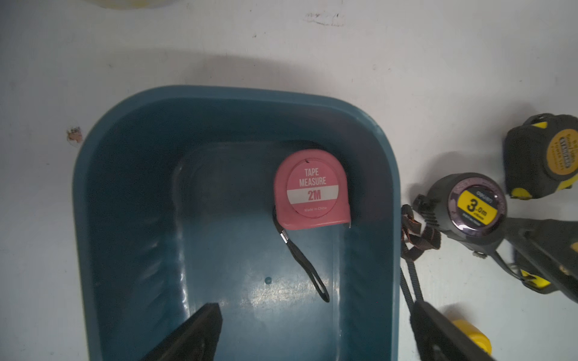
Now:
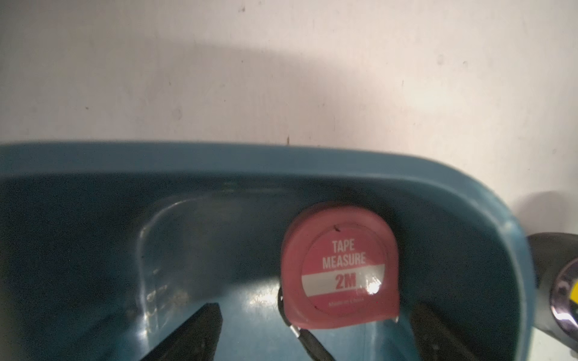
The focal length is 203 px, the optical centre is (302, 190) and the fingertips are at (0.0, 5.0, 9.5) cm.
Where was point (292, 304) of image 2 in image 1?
[281, 211]
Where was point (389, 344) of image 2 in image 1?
[349, 251]
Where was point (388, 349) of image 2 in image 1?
[348, 255]
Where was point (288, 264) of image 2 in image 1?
[278, 183]
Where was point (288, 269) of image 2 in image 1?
[278, 186]
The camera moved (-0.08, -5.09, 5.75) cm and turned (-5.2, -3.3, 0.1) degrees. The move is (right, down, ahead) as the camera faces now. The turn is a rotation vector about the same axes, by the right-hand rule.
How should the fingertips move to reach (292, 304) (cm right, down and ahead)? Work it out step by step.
In image 1: (281, 211)
Lens distortion: small
Without the rotation = (281, 211) rotated by (5.2, 3.3, -0.1) degrees = (293, 192)
Parallax in y = 192 - 304 = -112 px
Pixels from centre = 192 - 190 = 2 px
Depth = (focal length * move down - pixels from centre * move ahead) / parallax = (203 * (-5.09) - 2 * 5.75) / (-112) = (-1033.27 - 11.5) / (-112) = -1044.77 / (-112) = 9.3 cm
Right of the camera: about -0.5 cm
Down from the camera: about 4.9 cm
Offset = (right, down, depth) - fingertips = (-0.5, 4.9, 9.3) - (0.0, 5.0, 9.5) = (-0.5, -0.1, -0.2) cm
Between the fingers? yes
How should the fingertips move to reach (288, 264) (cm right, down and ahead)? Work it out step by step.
In image 1: (278, 183)
Lens distortion: small
Without the rotation = (278, 183) rotated by (5.2, 3.3, -0.1) degrees = (290, 165)
Parallax in y = 165 - 264 = -99 px
Pixels from centre = 165 - 190 = -25 px
Depth = (focal length * move down - pixels from centre * move ahead) / parallax = (203 * (-5.09) - (-25) * 5.75) / (-99) = (-1033.27 - (-143.75)) / (-99) = -889.52 / (-99) = 9.0 cm
Right of the camera: about -0.6 cm
Down from the camera: about 3.1 cm
Offset = (right, down, depth) - fingertips = (-0.6, 3.1, 9.0) - (0.0, 5.0, 9.5) = (-0.6, -1.9, -0.5) cm
Between the fingers? no
